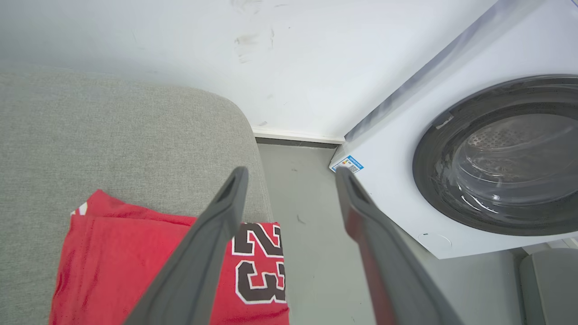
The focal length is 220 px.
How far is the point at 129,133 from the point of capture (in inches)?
10.54

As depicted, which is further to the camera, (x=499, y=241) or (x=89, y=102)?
(x=499, y=241)

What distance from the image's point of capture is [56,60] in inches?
15.42

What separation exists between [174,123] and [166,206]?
0.125 metres

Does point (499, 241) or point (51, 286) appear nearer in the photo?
point (51, 286)

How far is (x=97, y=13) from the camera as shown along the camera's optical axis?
13.76 inches

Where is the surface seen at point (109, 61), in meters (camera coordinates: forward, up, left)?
(0.421, 0.190, 0.348)

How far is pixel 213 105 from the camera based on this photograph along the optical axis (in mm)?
372

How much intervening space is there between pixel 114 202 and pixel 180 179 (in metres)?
0.073

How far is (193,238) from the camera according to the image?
6.9 cm

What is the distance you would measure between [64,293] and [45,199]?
9.6cm

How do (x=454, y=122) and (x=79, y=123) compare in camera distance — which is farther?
(x=454, y=122)

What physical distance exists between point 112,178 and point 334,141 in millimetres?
700

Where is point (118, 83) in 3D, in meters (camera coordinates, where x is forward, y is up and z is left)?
(0.304, 0.105, 0.238)

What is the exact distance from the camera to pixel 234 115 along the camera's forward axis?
383 mm

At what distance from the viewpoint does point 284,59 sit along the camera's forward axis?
499mm

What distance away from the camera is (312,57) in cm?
50.8
